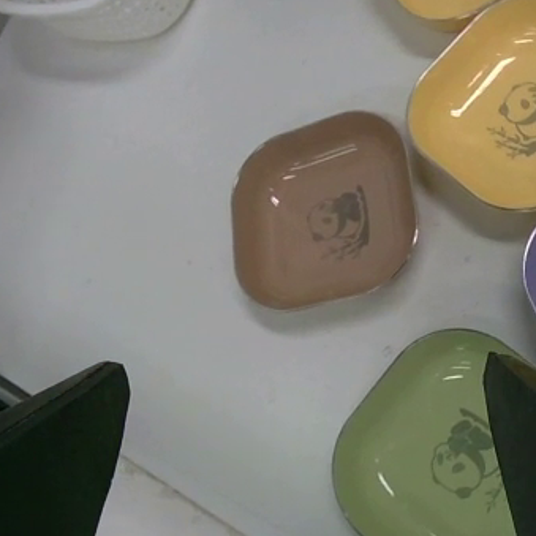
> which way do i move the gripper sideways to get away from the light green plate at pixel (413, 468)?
left
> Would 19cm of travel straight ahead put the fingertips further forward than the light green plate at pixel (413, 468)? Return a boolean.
True
